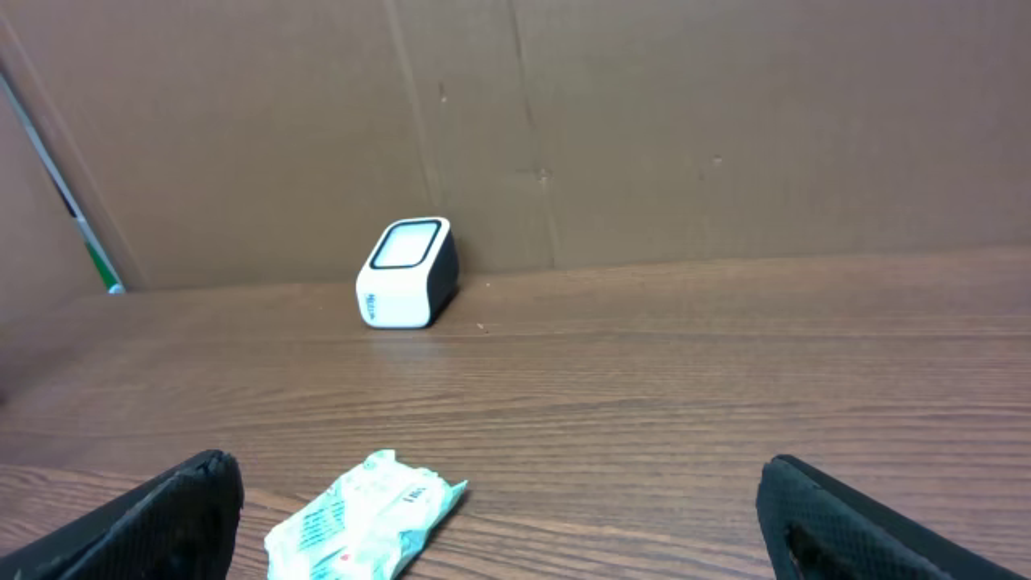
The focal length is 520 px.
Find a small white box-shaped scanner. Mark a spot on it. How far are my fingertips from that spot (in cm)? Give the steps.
Where the fingertips would meet: pixel (509, 479), depth ≈ 9.5 cm
Small white box-shaped scanner: pixel (406, 287), depth ≈ 56.2 cm
Ahead = object depth - fingertip depth = 56.2 - 9.5 = 46.7 cm
Right of the fingertips ≈ -11.2 cm
Down from the fingertips ≈ -3.5 cm
Straight-line distance = √(ahead² + right² + down²) = √(46.7² + (-11.2)² + (-3.5)²) = 48.2 cm
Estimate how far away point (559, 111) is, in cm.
58.2
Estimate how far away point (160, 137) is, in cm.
78.4
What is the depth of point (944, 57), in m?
0.461
